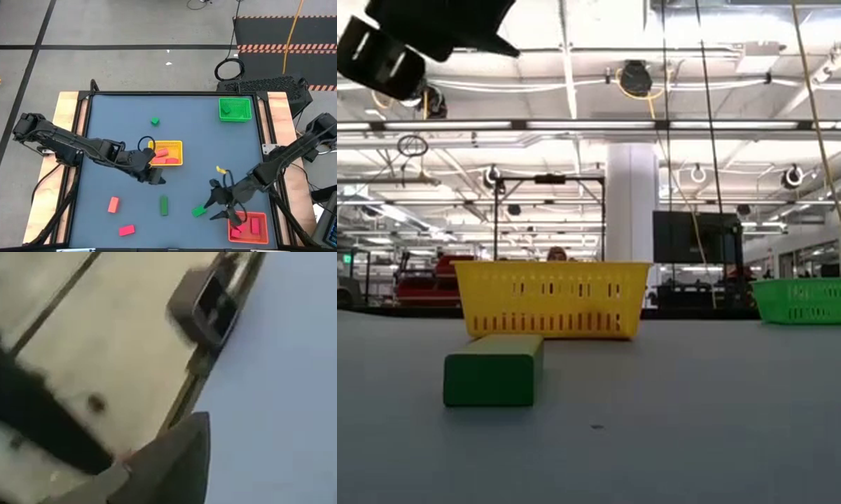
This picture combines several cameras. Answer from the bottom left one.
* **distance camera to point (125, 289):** 191 cm.
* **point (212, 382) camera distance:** 30 cm.
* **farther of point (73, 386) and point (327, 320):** Point (73, 386).
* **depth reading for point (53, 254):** 243 cm.
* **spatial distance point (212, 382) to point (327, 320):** 9 cm.
